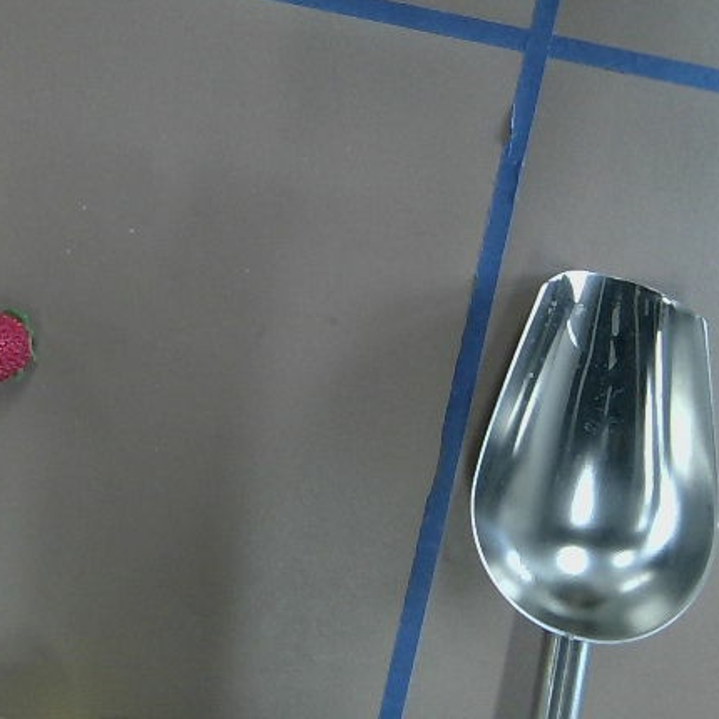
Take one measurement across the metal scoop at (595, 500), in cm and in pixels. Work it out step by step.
Real size ≈ 15.0 cm
Edge pixels: (595, 273), (595, 641)
Apparent size = 641 - 273 = 368 px
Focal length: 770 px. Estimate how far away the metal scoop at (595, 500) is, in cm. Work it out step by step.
Depth = focal length · real size / apparent size = 770 · 15.0 / 368 = 31.4 cm
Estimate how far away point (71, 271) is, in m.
0.341
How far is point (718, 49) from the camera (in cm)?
33.8
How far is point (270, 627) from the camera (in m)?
0.342
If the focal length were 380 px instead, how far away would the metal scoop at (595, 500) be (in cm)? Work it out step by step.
Depth = focal length · real size / apparent size = 380 · 15.0 / 368 = 15.5 cm
